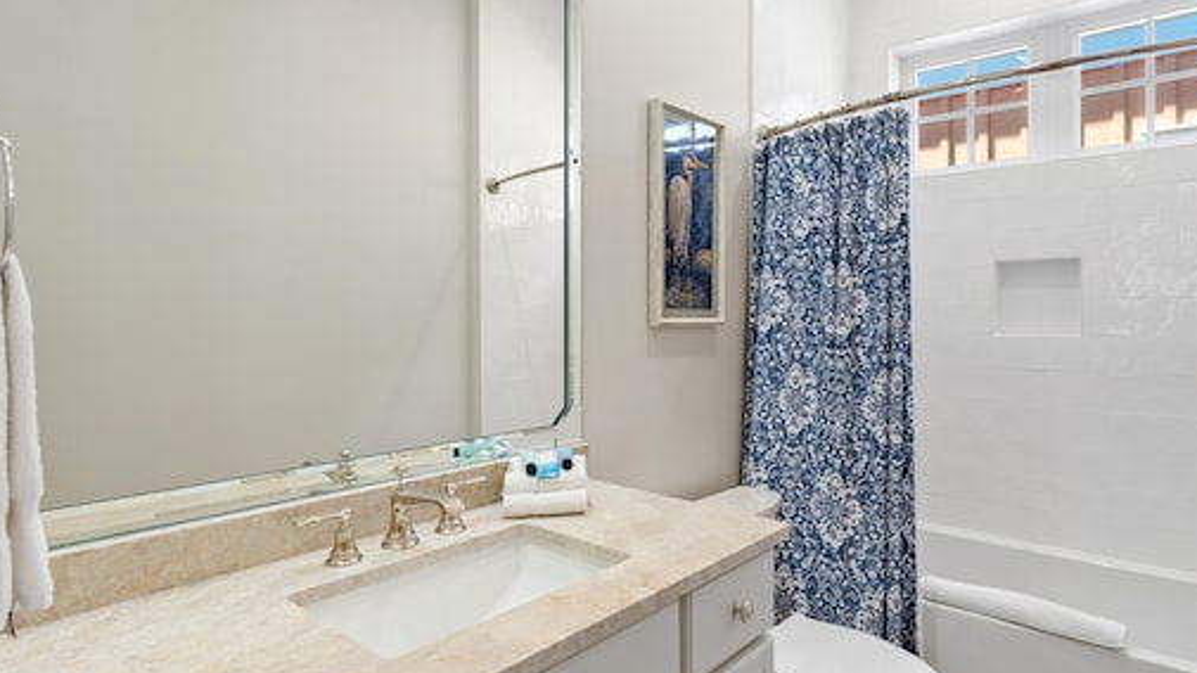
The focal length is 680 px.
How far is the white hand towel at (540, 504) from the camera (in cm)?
132.5
